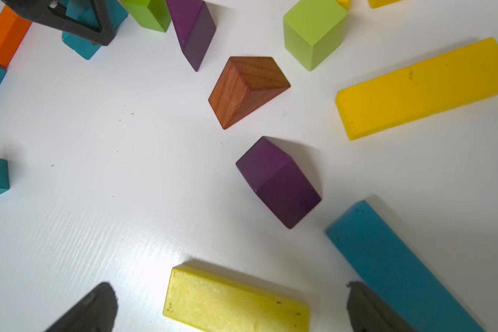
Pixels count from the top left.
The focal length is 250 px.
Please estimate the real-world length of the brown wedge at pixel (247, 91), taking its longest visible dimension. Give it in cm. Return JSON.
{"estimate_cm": 5.7}
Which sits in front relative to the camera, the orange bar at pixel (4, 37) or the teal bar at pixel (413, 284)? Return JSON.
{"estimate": "teal bar"}
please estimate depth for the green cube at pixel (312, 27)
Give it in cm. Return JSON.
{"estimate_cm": 15.9}
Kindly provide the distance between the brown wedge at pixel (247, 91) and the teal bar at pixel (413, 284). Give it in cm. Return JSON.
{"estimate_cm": 13.9}
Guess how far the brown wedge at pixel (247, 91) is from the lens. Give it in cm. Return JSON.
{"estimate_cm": 16.2}
